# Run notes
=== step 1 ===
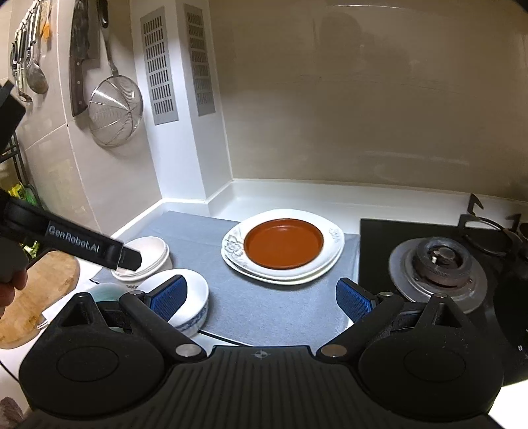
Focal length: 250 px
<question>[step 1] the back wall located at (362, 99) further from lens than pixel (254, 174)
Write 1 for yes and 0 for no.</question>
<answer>0</answer>
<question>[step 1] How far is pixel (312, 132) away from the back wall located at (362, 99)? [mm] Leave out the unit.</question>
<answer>149</answer>
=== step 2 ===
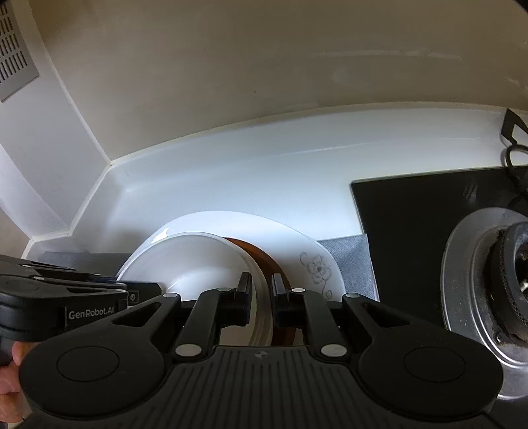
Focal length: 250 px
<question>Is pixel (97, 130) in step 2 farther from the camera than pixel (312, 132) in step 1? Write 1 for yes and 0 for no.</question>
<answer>0</answer>
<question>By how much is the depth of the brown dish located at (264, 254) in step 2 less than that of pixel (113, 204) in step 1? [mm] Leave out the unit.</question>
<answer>302</answer>
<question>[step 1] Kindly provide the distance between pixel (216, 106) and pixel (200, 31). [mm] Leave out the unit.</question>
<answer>209</answer>
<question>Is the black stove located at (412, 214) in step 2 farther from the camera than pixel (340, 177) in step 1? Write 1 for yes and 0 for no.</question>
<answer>0</answer>
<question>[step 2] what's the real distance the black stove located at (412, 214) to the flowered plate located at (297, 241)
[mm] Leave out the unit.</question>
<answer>129</answer>
